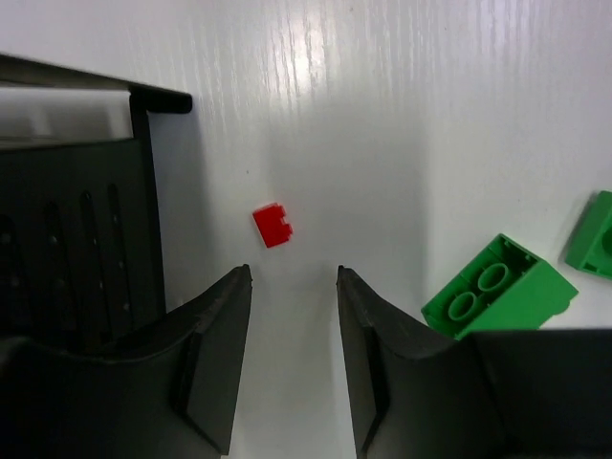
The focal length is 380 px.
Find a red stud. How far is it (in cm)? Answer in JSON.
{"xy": [274, 231], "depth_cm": 15.2}
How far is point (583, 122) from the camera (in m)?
0.14
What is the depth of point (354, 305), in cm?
10.3
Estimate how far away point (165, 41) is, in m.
0.14
